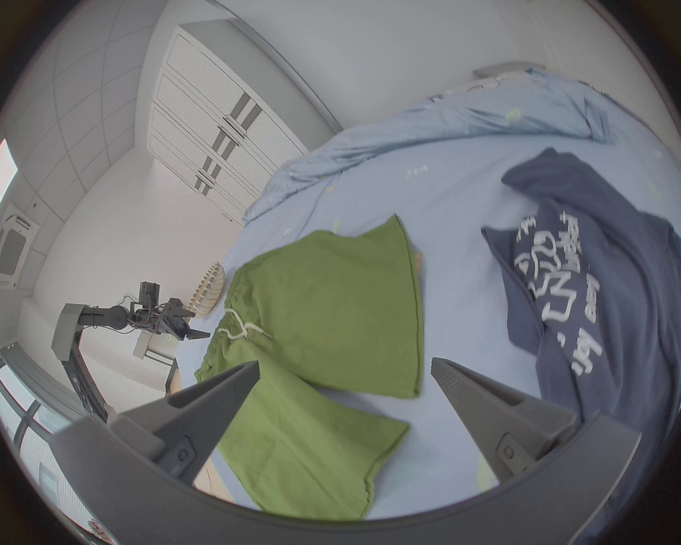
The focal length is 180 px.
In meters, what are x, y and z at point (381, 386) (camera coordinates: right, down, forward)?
(0.040, 0.108, 0.154)

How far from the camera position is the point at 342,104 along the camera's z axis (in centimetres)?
117.0

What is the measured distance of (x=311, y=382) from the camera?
0.669ft

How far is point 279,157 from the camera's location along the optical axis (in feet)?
4.009

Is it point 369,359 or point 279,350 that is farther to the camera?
point 279,350

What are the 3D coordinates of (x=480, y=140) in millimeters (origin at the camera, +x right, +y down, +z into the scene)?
(294, -273, 267)

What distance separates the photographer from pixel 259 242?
2.319 ft

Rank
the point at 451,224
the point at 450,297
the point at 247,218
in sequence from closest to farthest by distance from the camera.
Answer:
the point at 450,297
the point at 451,224
the point at 247,218

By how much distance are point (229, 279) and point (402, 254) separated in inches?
28.39

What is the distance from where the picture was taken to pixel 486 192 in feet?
0.664

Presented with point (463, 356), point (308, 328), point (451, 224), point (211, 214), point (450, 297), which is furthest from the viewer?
point (211, 214)

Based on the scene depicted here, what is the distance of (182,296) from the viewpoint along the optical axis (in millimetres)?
2310

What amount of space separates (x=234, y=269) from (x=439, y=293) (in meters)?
0.792

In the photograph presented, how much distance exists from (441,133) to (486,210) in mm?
283

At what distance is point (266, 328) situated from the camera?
319mm

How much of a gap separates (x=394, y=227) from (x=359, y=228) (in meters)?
0.083

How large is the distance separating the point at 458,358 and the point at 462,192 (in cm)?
23.2

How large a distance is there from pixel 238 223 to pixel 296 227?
6.747ft

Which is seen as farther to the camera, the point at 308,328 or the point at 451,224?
the point at 308,328

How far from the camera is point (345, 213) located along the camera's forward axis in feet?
1.323

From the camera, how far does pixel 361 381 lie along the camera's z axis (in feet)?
0.554

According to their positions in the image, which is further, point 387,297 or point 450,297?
point 387,297

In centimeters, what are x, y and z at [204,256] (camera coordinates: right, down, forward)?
(-210.5, -25.3, 247.4)
